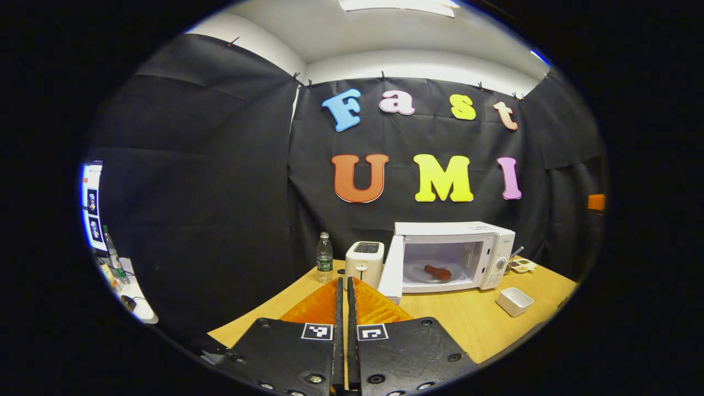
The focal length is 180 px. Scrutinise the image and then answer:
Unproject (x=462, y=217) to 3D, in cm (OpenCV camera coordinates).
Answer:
(59.9, 9.9, 79.5)

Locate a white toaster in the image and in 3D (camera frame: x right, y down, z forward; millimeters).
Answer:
[364, 262], at (44, 213, 505)

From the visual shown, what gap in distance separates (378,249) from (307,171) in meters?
0.644

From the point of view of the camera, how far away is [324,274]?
58.6 cm

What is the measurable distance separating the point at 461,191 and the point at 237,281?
1257 mm

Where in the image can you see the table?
(457,324)

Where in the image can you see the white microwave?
[454,242]

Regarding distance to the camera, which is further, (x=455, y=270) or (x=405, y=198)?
(x=405, y=198)

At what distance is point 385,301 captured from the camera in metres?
0.095

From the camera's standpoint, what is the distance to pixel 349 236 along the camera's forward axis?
91.5 cm

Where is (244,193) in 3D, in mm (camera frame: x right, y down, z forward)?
(-493, -38, 717)

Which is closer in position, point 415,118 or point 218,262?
point 218,262

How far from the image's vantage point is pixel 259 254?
775 mm

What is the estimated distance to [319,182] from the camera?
95.5cm

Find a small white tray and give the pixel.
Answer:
(513, 302)

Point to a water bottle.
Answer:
[324,258]

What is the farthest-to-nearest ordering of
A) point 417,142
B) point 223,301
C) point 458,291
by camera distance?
point 417,142 → point 223,301 → point 458,291

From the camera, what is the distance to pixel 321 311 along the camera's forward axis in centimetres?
8.4

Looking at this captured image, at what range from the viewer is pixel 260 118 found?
75.2 cm

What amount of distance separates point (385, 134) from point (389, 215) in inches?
20.47

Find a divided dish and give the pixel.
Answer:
[522,265]

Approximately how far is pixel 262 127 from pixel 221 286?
3.007ft

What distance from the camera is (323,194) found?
94.8 cm
